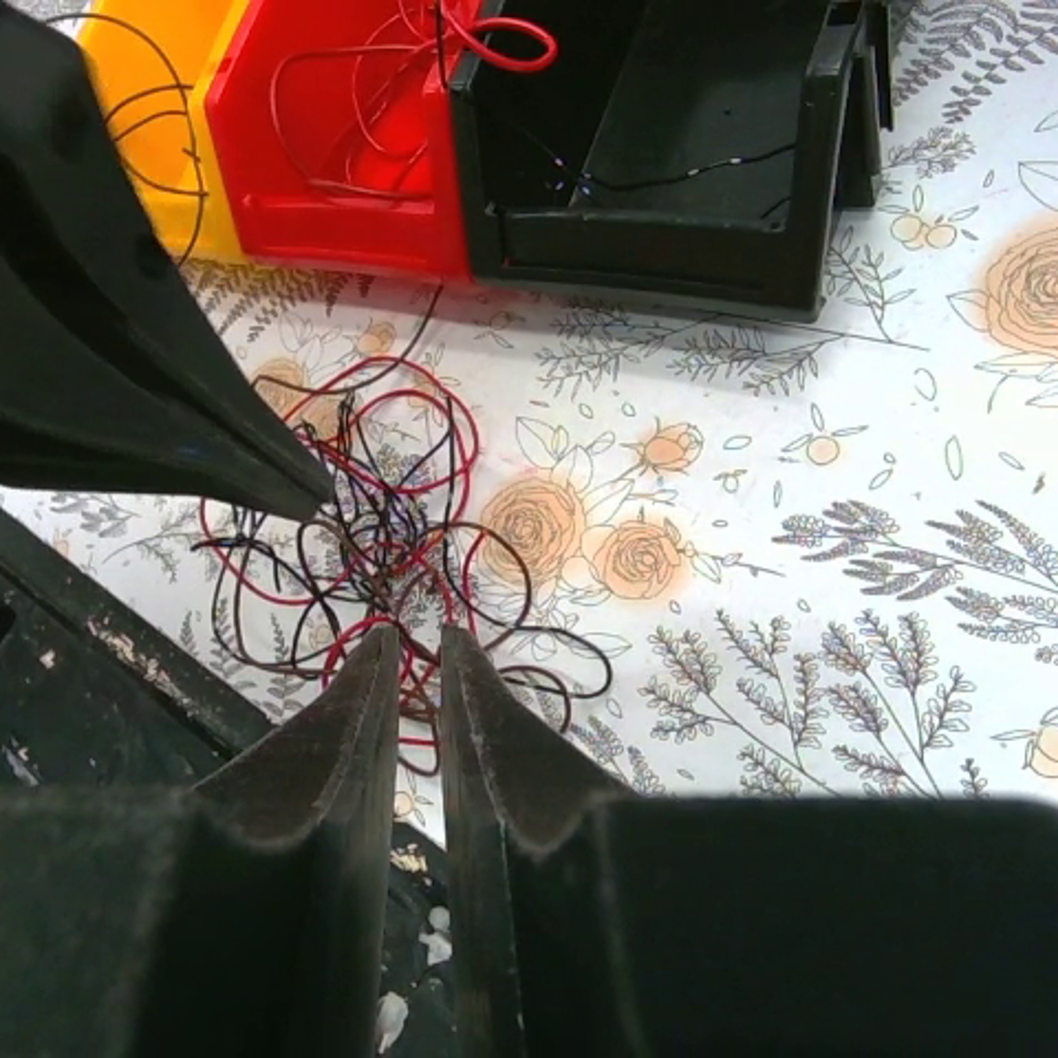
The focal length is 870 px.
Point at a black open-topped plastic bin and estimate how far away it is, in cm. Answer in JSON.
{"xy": [580, 153], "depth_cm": 32.7}
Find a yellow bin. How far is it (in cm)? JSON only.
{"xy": [192, 34], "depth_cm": 45.1}
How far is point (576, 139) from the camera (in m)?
0.324
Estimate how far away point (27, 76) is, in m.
0.122
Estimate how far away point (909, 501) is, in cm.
24.6
